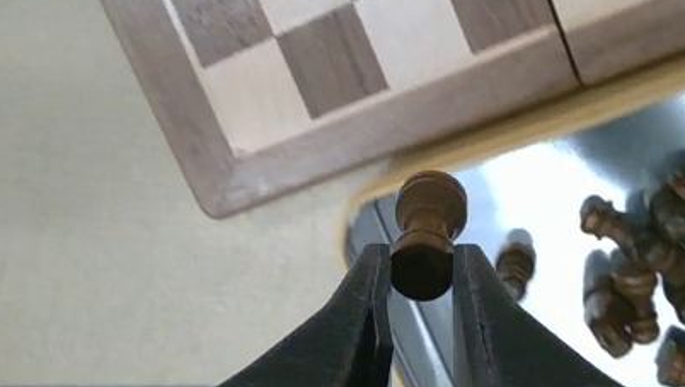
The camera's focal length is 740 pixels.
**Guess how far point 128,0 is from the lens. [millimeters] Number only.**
266

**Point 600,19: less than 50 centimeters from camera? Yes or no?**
Yes.

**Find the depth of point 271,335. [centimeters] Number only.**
32.0

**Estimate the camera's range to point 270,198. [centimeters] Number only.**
27.3

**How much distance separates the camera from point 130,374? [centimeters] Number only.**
34.7

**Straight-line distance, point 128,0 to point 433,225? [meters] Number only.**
0.162

